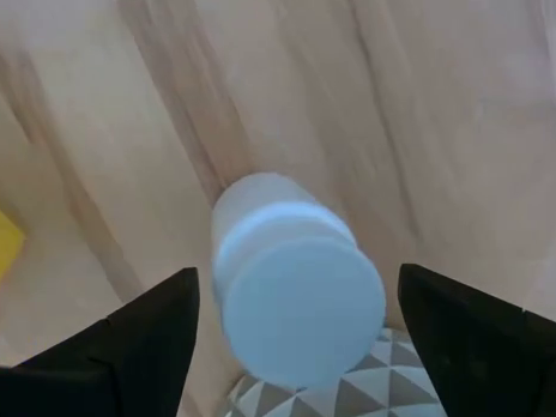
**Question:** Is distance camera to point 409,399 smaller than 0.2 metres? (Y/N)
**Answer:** Y

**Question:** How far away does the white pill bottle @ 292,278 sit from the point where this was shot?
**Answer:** 0.078 metres

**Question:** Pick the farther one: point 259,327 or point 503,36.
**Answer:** point 503,36

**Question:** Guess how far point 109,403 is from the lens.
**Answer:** 0.056 metres

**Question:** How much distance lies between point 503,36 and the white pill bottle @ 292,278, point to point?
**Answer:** 0.129 metres

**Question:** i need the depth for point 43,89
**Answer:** 0.124 metres

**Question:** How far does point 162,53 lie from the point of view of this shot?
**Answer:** 0.127 metres

